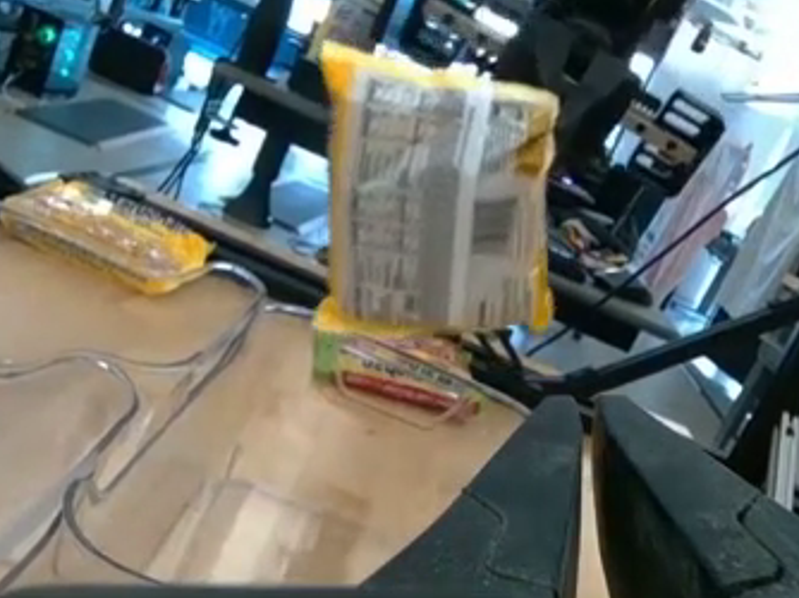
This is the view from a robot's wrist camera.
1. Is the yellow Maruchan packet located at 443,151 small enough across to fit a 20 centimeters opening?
Yes
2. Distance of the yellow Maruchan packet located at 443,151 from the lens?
33.7 centimeters
